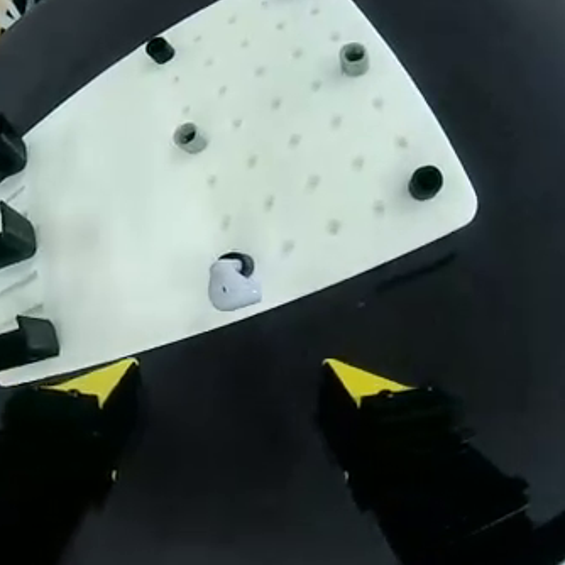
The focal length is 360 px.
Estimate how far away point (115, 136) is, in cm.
17.8
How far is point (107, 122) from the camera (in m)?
0.18
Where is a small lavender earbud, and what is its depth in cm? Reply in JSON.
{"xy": [232, 285], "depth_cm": 11.5}
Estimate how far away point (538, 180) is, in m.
0.11
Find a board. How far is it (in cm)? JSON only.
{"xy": [263, 114], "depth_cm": 15.2}
